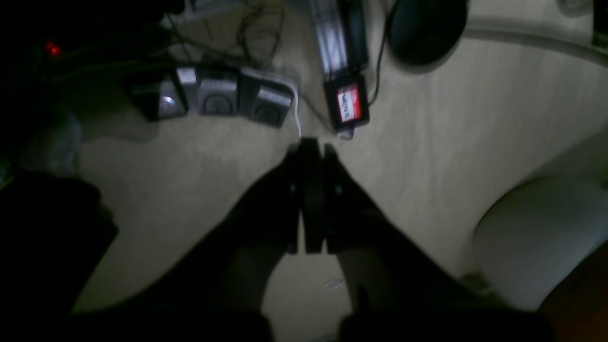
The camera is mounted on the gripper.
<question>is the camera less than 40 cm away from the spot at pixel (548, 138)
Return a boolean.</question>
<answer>true</answer>
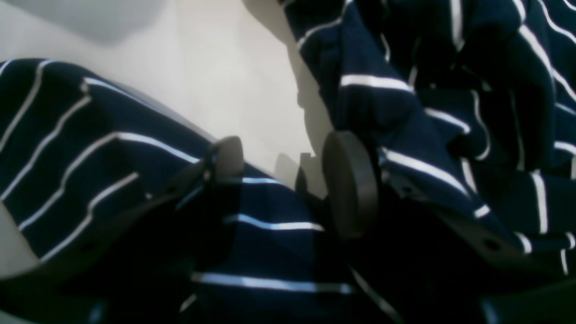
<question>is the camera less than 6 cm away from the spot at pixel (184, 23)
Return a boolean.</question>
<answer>false</answer>
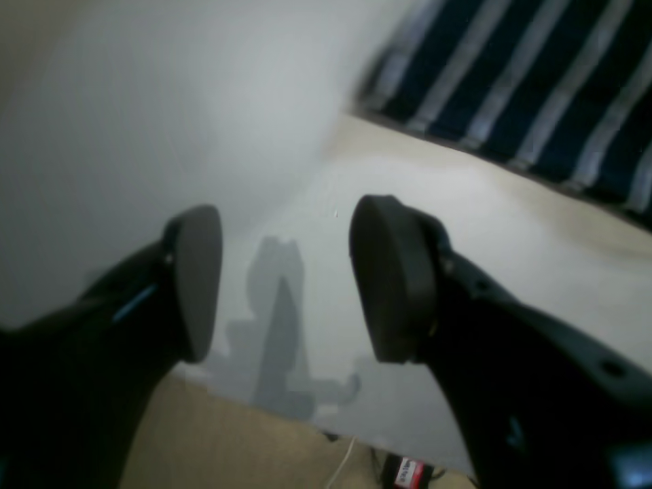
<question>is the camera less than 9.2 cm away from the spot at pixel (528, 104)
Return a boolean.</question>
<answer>false</answer>
